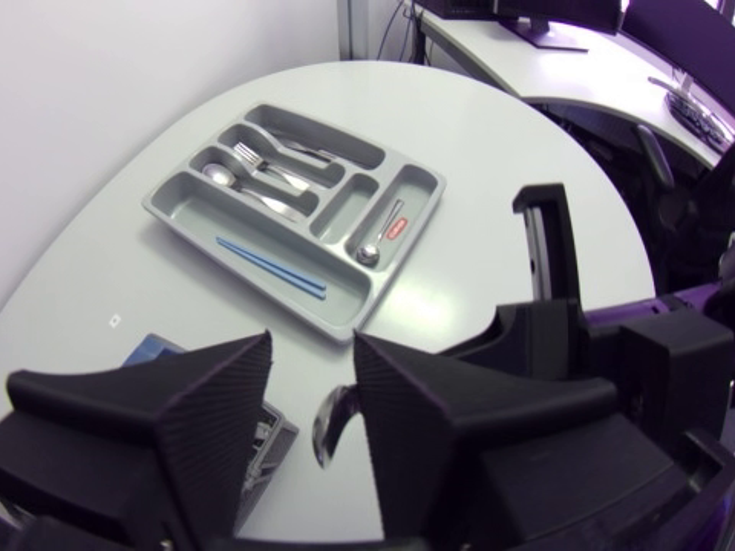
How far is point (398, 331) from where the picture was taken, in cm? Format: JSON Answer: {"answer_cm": 40.6}
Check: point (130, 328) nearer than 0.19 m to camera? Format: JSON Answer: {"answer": false}
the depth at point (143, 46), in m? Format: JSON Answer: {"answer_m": 0.444}
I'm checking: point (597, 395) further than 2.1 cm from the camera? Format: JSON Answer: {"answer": true}
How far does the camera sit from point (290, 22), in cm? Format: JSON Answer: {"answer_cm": 77.1}
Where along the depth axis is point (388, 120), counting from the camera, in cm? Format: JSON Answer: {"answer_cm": 60.4}
